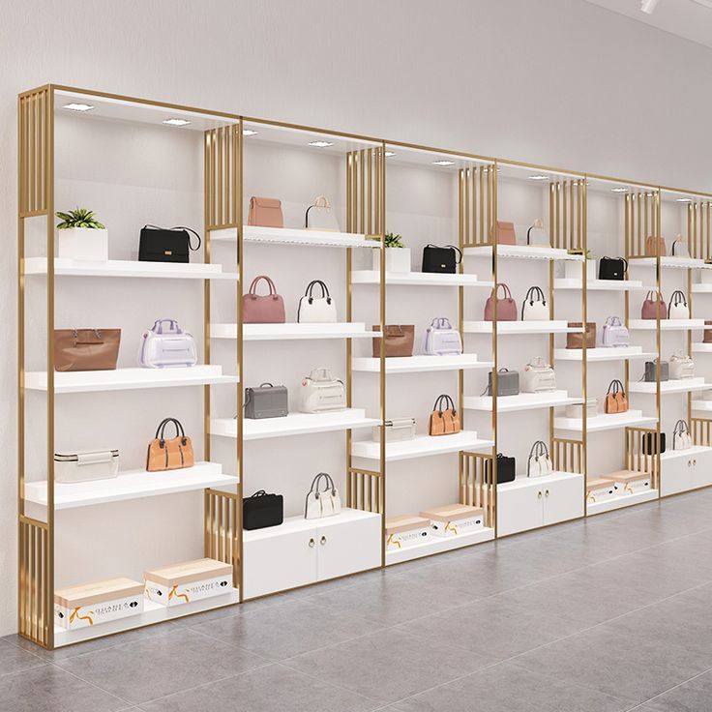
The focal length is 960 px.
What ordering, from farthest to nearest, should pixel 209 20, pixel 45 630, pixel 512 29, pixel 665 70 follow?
pixel 665 70, pixel 512 29, pixel 209 20, pixel 45 630

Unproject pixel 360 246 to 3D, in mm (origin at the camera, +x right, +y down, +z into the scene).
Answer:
(27, -687, 6020)

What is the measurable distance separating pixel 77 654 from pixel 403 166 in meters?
3.88

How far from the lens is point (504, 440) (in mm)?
7434

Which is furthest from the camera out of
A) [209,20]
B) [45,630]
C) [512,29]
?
[512,29]

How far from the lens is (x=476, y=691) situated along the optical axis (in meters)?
4.03

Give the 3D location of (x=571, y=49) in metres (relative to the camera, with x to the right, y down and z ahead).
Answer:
(1.75, -2.48, 7.80)

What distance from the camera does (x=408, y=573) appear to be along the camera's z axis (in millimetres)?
5941

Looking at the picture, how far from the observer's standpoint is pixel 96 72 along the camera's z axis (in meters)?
5.02

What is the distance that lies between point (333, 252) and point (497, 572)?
227cm

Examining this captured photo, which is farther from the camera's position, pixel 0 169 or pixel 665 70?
pixel 665 70

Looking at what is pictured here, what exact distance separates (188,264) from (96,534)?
151 centimetres

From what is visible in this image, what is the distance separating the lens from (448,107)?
6.91 meters

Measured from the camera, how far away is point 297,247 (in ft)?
19.9

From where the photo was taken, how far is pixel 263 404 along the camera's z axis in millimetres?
5637

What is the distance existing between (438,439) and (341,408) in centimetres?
94

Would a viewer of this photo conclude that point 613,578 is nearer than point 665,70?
Yes

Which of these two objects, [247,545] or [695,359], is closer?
[247,545]

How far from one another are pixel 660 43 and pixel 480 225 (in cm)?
317

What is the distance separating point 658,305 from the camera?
27.5 feet

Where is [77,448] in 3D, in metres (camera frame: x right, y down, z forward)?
(-1.46, 0.48, 5.05)

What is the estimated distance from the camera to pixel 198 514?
5.55 metres

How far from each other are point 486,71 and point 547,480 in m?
3.09
